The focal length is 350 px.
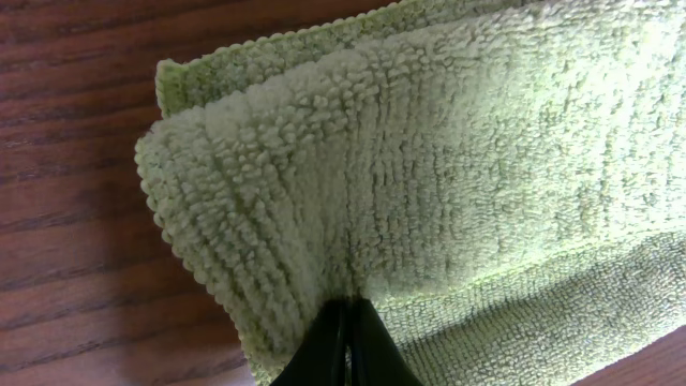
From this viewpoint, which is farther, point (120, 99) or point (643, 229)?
point (643, 229)

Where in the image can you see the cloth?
(429, 161)

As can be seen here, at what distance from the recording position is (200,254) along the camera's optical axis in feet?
0.237

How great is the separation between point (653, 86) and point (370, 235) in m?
0.084

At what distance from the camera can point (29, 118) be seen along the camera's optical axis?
7.3 cm

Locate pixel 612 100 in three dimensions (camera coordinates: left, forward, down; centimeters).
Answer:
(-6.8, 8.8, -2.4)

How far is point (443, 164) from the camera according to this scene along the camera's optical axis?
0.266 feet

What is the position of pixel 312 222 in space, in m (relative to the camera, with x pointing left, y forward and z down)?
(0.007, 0.079, 0.006)

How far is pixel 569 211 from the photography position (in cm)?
9.4

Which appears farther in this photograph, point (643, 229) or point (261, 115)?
point (643, 229)

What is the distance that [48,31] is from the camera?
0.233 ft

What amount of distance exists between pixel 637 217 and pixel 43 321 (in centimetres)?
15.8

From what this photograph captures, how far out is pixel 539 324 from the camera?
10.3 cm

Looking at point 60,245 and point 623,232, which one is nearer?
point 60,245

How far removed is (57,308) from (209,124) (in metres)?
0.057

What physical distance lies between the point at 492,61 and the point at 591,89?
30mm

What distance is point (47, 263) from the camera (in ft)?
0.255

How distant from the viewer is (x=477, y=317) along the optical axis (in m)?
0.101
